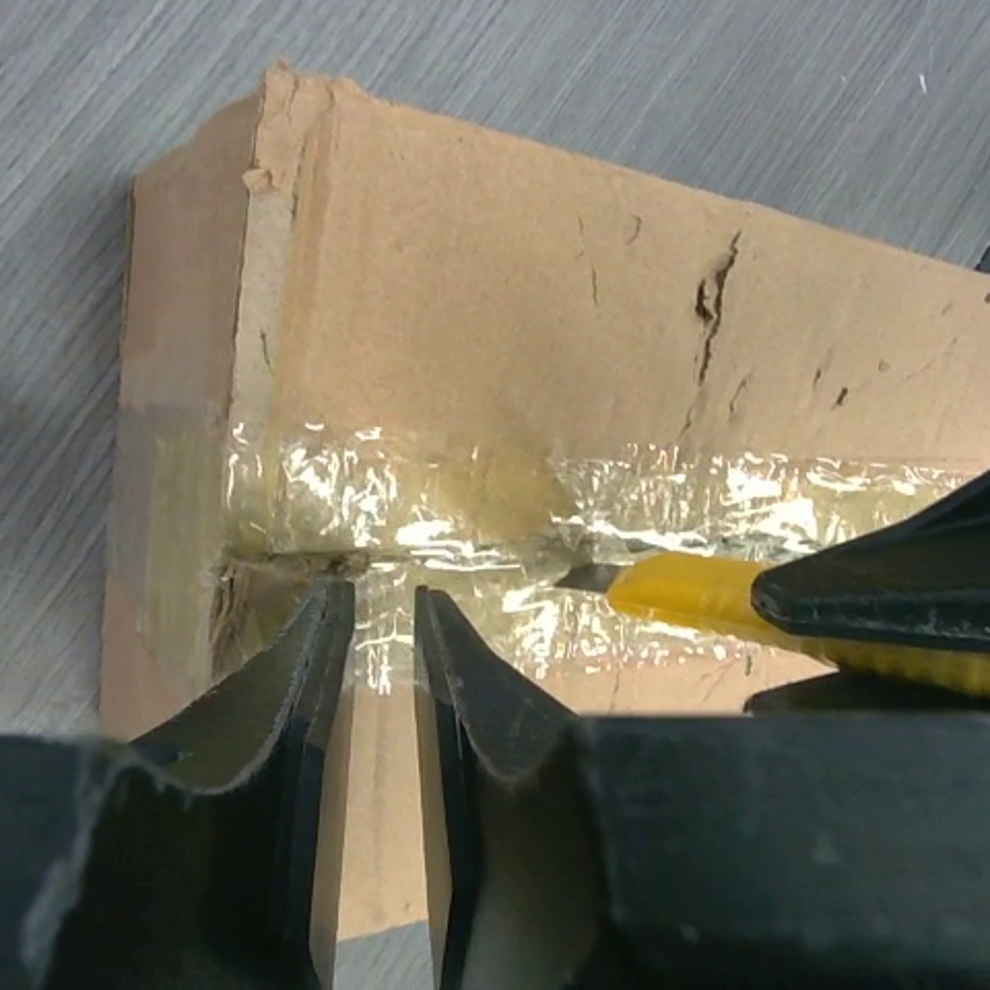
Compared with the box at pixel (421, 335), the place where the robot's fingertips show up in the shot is lower.
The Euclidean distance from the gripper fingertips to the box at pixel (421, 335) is 5 cm.
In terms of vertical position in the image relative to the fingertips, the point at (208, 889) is further down.
